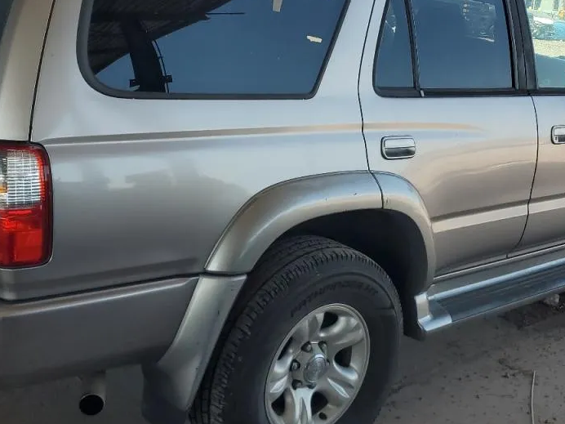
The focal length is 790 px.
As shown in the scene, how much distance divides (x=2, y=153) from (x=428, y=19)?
1.76 meters

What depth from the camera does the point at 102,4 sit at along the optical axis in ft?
7.23

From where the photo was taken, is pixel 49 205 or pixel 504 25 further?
pixel 504 25

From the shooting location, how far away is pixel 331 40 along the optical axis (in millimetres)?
2712

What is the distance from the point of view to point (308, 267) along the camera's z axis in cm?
264

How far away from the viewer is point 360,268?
2790 mm

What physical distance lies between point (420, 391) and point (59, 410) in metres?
1.59

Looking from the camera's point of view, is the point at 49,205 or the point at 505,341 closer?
the point at 49,205

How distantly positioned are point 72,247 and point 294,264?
0.77 metres

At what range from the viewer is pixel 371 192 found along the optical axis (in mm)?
2733

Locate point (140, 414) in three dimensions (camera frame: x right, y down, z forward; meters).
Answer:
(-0.59, 0.84, 3.35)

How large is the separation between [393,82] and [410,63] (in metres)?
0.14

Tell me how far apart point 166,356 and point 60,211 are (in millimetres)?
609

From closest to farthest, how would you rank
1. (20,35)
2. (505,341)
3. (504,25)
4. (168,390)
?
(20,35)
(168,390)
(504,25)
(505,341)

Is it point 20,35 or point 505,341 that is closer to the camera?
point 20,35

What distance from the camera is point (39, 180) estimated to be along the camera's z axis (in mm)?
2080

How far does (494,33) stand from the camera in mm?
3362

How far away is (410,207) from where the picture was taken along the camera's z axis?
2879mm

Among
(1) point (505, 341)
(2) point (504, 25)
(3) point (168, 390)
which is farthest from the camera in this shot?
(1) point (505, 341)

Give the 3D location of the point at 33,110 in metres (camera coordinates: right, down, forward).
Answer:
(-0.65, -0.26, 2.07)

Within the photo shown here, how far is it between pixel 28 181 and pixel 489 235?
2020mm

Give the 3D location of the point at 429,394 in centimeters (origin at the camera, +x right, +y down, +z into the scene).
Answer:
(67, 83, 365)

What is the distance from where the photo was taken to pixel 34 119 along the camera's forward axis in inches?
81.5
